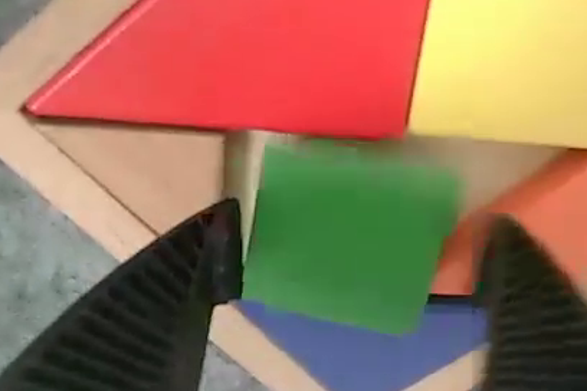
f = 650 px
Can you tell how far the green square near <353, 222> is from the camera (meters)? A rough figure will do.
It's roughly 0.12 meters from the lens.

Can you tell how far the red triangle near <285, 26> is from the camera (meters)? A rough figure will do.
It's roughly 0.11 meters from the lens.

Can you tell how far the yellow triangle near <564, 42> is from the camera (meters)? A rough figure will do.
It's roughly 0.11 meters from the lens.

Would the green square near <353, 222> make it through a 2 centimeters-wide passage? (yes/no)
no

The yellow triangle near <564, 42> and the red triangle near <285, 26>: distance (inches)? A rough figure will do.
I get 2 inches.

